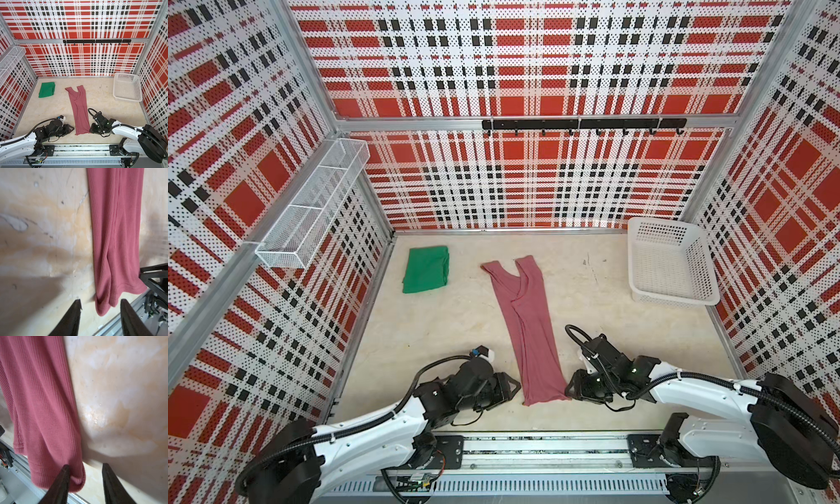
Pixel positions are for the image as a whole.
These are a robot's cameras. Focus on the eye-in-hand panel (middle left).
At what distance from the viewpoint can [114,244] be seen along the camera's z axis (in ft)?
0.429

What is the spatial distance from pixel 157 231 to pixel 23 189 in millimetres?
341

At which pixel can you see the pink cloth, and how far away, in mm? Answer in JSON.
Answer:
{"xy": [115, 233], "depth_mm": 131}

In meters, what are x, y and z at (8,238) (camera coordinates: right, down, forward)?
(-0.054, -0.010, 0.080)

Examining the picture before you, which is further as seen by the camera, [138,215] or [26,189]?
[138,215]

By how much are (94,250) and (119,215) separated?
0.190 ft

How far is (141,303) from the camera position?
280mm

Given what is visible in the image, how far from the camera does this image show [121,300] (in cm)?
8.8

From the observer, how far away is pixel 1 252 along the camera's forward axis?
0.261 feet

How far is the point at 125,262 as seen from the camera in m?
0.139

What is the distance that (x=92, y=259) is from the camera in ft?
0.427

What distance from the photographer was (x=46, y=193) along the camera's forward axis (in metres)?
0.088

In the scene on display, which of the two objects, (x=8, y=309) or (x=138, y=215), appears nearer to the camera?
(x=8, y=309)

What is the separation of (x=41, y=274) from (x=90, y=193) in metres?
0.095

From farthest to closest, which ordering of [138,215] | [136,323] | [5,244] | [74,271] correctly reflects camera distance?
[138,215] → [74,271] → [5,244] → [136,323]

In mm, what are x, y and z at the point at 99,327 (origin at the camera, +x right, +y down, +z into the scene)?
(29, 126, 167)

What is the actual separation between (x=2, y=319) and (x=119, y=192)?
17.2 centimetres

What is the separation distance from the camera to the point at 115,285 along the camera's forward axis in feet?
0.426
